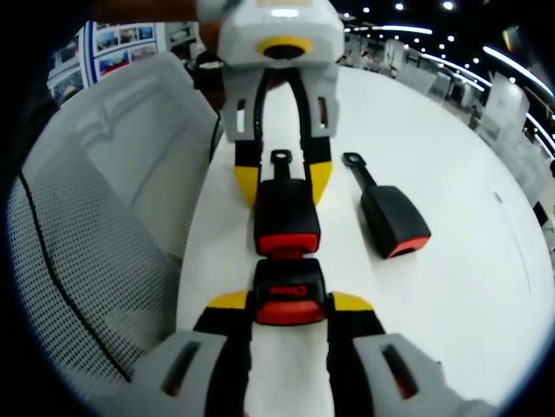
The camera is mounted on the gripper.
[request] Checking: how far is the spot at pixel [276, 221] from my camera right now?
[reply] 13.3 cm
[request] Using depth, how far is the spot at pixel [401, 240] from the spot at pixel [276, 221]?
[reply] 9.9 cm
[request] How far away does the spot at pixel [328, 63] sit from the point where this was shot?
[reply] 10.0 cm
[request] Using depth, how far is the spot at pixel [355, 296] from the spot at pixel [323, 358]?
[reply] 5.5 cm
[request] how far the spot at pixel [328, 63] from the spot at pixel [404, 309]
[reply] 20.3 cm
